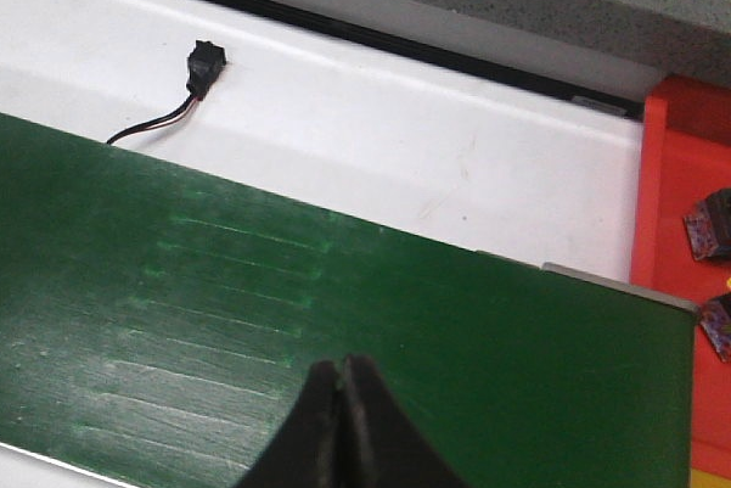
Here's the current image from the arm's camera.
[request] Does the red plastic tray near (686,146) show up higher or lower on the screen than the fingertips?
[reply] higher
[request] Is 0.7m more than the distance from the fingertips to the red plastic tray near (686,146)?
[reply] yes
